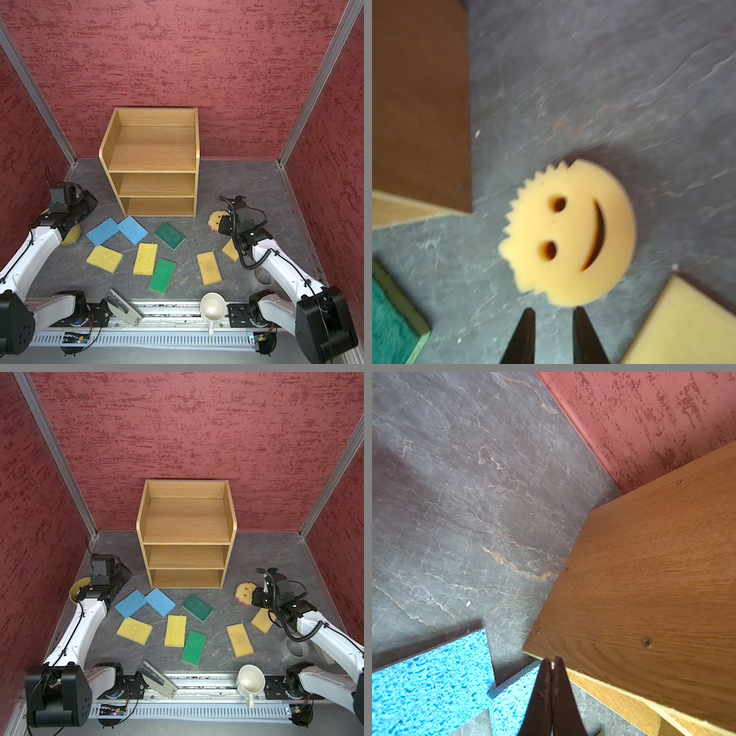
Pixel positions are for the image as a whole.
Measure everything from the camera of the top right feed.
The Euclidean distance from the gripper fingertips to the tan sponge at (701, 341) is 4.5 inches.
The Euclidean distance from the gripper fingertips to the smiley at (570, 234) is 2.9 inches.
